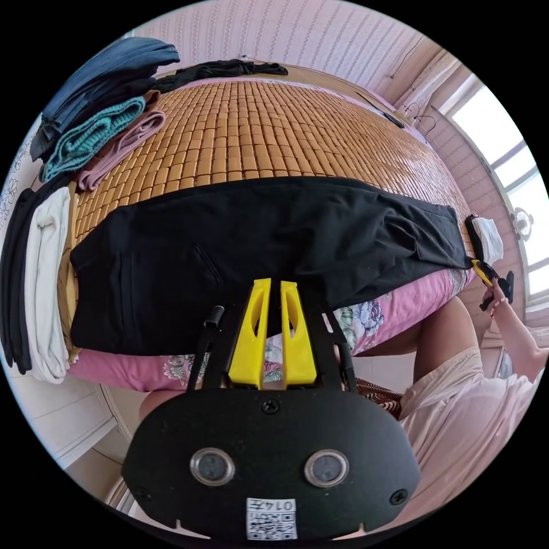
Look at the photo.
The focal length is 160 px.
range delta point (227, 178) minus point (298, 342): 0.135 meters
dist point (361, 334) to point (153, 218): 0.343 meters
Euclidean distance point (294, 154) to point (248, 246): 0.217 meters
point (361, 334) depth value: 0.216 meters
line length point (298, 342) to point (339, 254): 0.166 meters
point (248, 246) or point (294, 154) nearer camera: point (248, 246)
